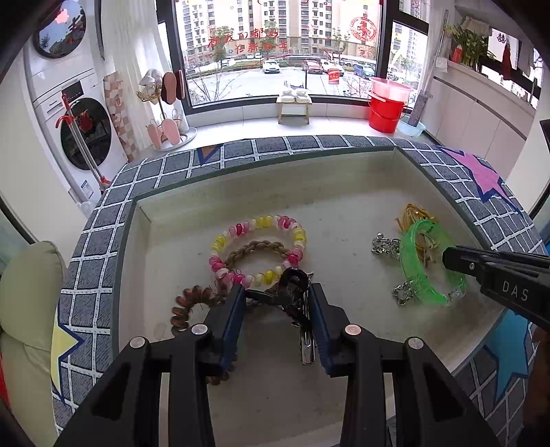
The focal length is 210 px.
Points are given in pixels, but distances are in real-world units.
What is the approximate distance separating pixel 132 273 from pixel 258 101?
6.035 ft

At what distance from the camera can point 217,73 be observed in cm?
135.9

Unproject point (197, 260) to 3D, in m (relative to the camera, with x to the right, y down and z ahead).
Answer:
(-0.063, 0.020, 0.159)

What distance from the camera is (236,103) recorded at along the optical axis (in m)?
1.55

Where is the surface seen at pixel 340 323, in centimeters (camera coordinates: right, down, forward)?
(2.6, 3.6, 8.0)

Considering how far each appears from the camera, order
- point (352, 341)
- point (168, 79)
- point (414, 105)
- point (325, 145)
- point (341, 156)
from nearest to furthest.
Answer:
1. point (352, 341)
2. point (341, 156)
3. point (325, 145)
4. point (168, 79)
5. point (414, 105)

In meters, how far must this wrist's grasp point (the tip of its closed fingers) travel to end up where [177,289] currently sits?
0.08

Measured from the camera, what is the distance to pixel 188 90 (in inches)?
55.92

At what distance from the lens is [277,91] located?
1552mm

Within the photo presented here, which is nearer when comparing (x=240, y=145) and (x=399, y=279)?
(x=399, y=279)

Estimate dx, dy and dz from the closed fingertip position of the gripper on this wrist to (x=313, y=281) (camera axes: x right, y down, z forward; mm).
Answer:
(26, -2, 15)

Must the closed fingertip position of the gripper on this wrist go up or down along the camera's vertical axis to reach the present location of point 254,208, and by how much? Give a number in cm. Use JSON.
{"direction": "up", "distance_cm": 5.9}

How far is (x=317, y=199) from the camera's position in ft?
0.64

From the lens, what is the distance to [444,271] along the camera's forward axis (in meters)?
0.14

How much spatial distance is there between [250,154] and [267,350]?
0.727 ft

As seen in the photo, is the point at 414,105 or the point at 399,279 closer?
the point at 399,279

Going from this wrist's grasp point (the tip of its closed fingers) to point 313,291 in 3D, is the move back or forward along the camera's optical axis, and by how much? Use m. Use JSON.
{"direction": "back", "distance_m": 0.027}

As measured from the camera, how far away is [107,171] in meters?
1.08

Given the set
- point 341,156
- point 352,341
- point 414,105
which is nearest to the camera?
point 352,341

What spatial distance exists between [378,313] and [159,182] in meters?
0.27

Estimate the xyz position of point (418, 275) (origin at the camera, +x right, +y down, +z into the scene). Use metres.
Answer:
(0.091, 0.026, 0.113)

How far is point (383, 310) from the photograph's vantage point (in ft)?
0.42

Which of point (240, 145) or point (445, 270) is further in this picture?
point (240, 145)

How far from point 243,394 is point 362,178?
22.2 centimetres

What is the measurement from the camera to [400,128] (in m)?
1.53

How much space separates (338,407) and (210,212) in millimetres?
184

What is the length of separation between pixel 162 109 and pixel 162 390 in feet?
5.83
